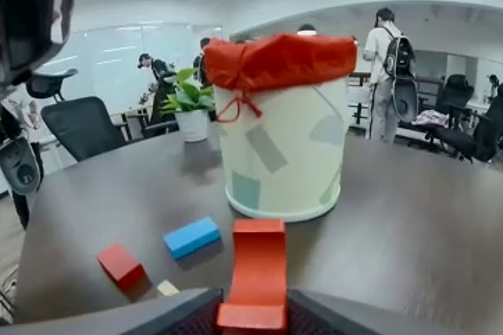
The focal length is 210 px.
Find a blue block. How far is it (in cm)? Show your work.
Location: (193, 237)
Edges: (168, 248), (215, 225)
Size in the image = √((215 - 168)² + (248 - 225)²) = 52 px
True size ≈ 6.0 cm
Depth = focal length · true size / size in the image = 210 · 6.0 / 52 = 24.2 cm
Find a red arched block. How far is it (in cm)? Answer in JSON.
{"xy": [252, 316], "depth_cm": 9.7}
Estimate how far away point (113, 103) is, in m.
3.388
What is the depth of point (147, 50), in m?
3.508
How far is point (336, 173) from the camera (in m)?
0.259
